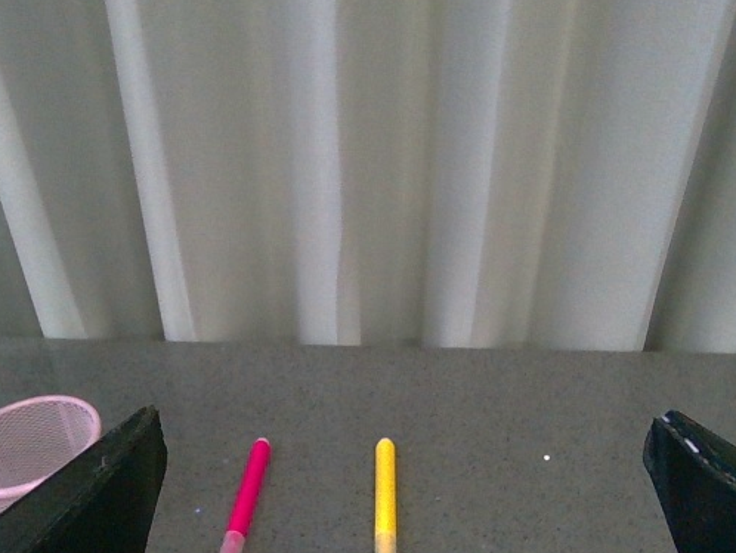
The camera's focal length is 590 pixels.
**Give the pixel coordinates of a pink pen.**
<241, 507>

